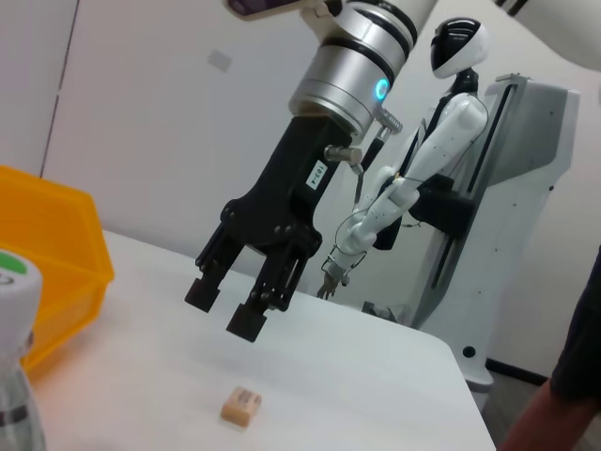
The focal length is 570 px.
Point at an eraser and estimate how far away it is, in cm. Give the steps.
Pixel: (240, 406)
Endpoints: (232, 423), (249, 390)
Size in pixels = √((249 − 232)² + (423 − 390)²) = 37 px
Actual size ≈ 2.8 cm
Distance from the camera = focal length × actual size ÷ size in pixels = 570 × 2.8 ÷ 37 = 43.1 cm
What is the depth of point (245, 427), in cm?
42.8
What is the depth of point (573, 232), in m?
2.81
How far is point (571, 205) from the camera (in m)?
2.78
